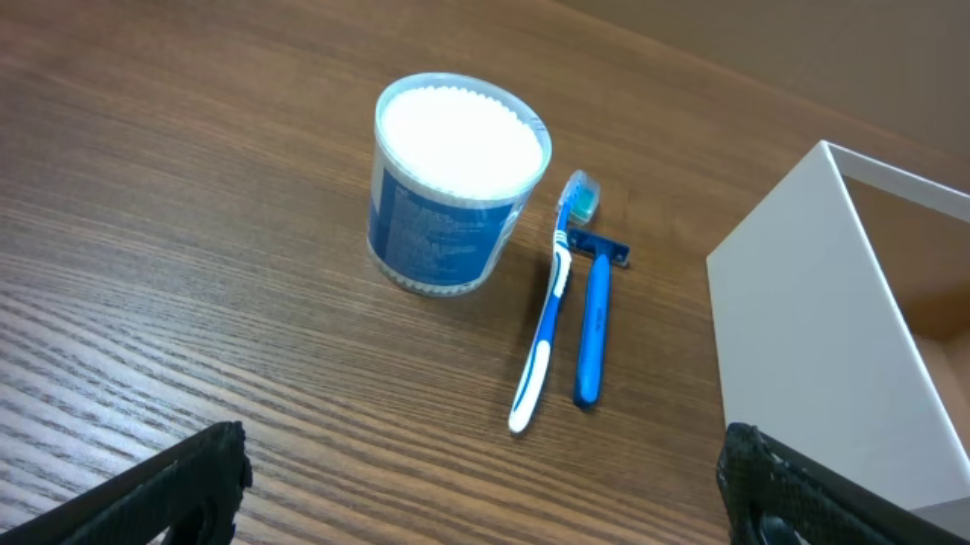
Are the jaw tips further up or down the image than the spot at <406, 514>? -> Up.
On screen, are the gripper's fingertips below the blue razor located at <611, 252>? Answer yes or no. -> Yes.
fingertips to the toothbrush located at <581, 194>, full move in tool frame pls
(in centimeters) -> 6.4cm to the right, 2.6cm down, 25.1cm forward.
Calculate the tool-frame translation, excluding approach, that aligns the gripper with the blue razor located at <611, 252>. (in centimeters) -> 7.8cm to the right, 5.0cm down.
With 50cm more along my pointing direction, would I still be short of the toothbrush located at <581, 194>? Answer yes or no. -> No.
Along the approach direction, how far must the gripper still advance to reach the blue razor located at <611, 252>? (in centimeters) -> 21.0cm.
